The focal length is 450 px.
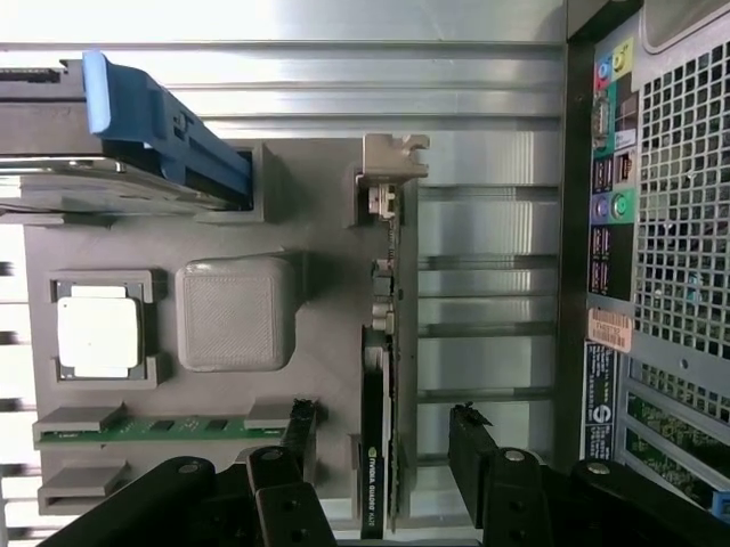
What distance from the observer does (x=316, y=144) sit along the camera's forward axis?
24.8 cm

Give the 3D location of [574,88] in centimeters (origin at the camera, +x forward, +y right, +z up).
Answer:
(23.6, 11.1, 10.1)

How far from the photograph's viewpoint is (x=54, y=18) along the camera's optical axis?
24.5cm

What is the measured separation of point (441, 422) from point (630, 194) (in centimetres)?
15.9

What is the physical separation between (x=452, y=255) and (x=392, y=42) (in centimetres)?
12.4

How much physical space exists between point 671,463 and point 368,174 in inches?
7.75

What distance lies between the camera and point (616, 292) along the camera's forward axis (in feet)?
0.723

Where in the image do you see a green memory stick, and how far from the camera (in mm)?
[172, 427], 243 mm

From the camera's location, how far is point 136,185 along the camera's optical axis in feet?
0.420

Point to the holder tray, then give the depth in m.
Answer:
(326, 205), 0.250 m

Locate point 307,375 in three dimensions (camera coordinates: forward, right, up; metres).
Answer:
(0.258, -0.032, -0.055)

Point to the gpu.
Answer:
(374, 478)

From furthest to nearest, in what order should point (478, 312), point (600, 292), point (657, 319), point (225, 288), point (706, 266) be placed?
point (478, 312) → point (600, 292) → point (657, 319) → point (706, 266) → point (225, 288)

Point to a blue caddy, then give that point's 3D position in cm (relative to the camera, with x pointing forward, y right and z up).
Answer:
(172,131), at (11.8, -5.1, 3.9)

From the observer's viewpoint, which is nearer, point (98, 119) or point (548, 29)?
point (98, 119)

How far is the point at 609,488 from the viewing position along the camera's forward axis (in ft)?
0.294

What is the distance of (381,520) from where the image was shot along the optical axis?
0.620ft

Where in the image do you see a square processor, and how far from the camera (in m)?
(99, 331), 0.235 m

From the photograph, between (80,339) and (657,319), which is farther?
(80,339)

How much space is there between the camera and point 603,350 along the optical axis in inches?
9.81

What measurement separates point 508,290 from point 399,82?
0.134 meters

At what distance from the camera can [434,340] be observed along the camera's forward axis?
0.867 ft
